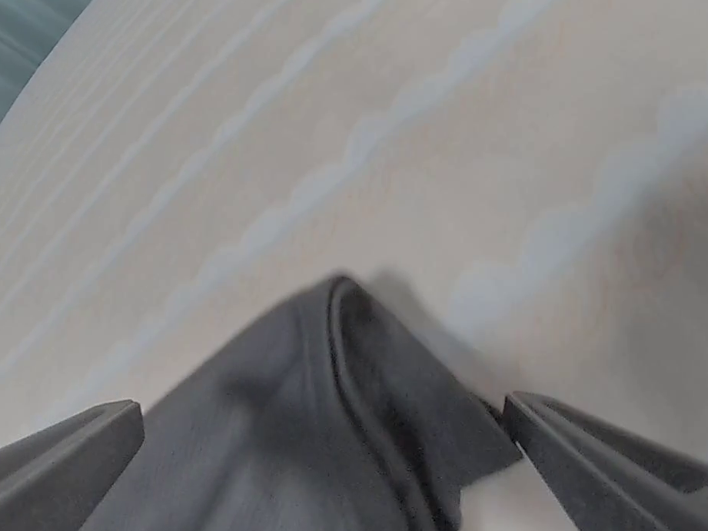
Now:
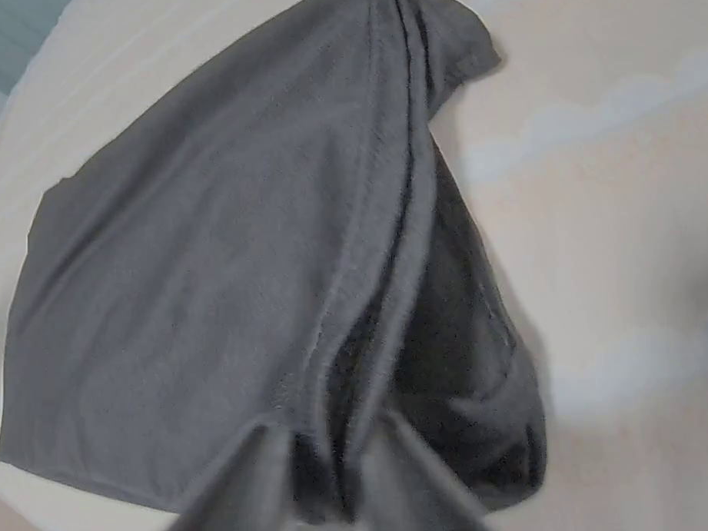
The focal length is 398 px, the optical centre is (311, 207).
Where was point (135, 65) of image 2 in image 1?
[32, 329]
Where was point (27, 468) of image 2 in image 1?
out of view
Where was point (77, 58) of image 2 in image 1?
out of view
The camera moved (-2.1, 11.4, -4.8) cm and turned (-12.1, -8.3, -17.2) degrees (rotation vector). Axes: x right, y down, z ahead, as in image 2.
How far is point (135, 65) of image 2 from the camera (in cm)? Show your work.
Match in image 1: (32, 329)
Lens distortion: too large to triangulate
Depth by eye ≈ 36.9 cm
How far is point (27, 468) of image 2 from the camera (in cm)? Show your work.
Match in image 1: out of view, so can't triangulate
Depth by eye ≈ 18.8 cm
